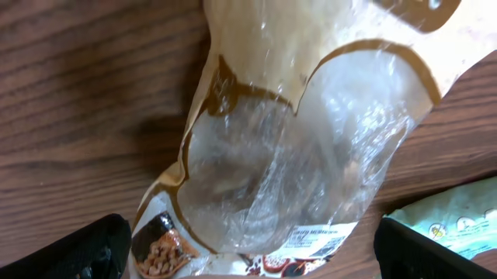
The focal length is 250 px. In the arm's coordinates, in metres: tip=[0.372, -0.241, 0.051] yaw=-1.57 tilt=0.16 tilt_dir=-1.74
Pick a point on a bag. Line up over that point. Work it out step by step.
Bag: pixel (287, 156)
Spot straight below the gripper: (240, 196)
Gap right in the picture ≈ 0.020 m
Gap up in the picture ≈ 0.019 m
Picture right, in the arm's axes = (cos(yaw), sin(yaw)) = (cos(-1.57), sin(-1.57)) = (0.001, -1.000)
Picture up, in the arm's axes = (-sin(yaw), cos(yaw)) = (1.000, 0.001)
Move = gap right * picture right + gap up * picture up = 0.020 * (0.001, -1.000) + 0.019 * (1.000, 0.001) = (0.019, -0.020) m
Goal = tip + move = (0.372, -0.241) + (0.019, -0.020) = (0.391, -0.261) m
Distance to move = sqrt(0.019^2 + (-0.020)^2) = 0.028 m
Lined up before moving (within 0.02 m)? 0.028 >= 0.02, so no
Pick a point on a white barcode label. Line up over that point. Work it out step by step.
White barcode label: pixel (314, 234)
Spot straight below the gripper: (240, 196)
Gap right in the picture ≈ 0.040 m
Gap up in the picture ≈ -0.031 m
Picture right, in the arm's axes = (cos(yaw), sin(yaw)) = (cos(-1.57), sin(-1.57)) = (0.001, -1.000)
Picture up, in the arm's axes = (-sin(yaw), cos(yaw)) = (1.000, 0.001)
Move = gap right * picture right + gap up * picture up = 0.040 * (0.001, -1.000) + (-0.031) * (1.000, 0.001) = (-0.031, -0.040) m
Goal = tip + move = (0.372, -0.241) + (-0.031, -0.040) = (0.341, -0.281) m
Distance to move = sqrt((-0.031)^2 + (-0.040)^2) = 0.051 m
Lined up before moving (within 0.02 m)? 0.051 >= 0.02, so no
